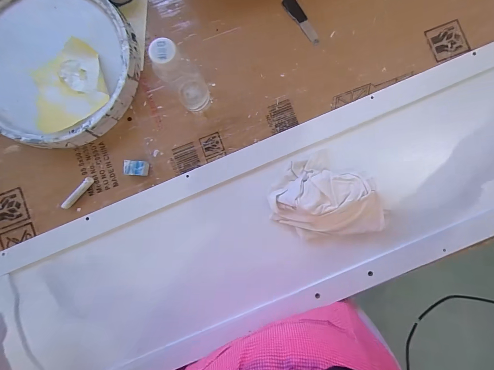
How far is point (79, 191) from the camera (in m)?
0.45
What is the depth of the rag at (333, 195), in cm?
42.5
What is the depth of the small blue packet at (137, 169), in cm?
45.4
